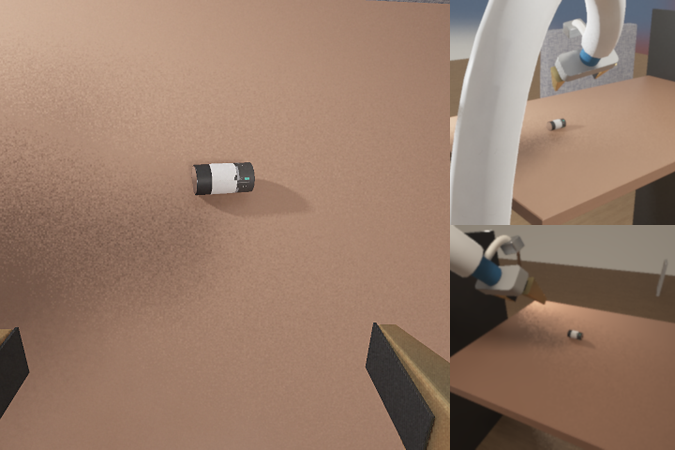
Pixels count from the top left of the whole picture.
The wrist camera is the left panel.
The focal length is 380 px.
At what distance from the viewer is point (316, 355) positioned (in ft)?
0.960

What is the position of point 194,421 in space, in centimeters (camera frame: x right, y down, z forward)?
(-2.1, 13.3, 25.8)

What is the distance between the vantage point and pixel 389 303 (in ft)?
1.061

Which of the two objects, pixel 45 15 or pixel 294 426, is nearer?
pixel 294 426

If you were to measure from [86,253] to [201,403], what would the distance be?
5.48 inches

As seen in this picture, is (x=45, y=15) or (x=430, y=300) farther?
(x=45, y=15)

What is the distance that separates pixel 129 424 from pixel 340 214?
243 mm

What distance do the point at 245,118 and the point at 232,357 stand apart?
227 mm

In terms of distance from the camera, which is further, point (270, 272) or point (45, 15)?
point (45, 15)

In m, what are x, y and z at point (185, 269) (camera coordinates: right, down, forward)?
(-0.031, 0.035, 0.302)

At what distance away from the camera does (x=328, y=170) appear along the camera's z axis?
1.219 ft

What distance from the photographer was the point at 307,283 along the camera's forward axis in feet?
1.039

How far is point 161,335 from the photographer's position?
27.8 cm

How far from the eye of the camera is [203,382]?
26.9 centimetres

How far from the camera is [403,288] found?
332 millimetres

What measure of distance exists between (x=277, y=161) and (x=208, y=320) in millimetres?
166

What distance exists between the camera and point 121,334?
273 mm
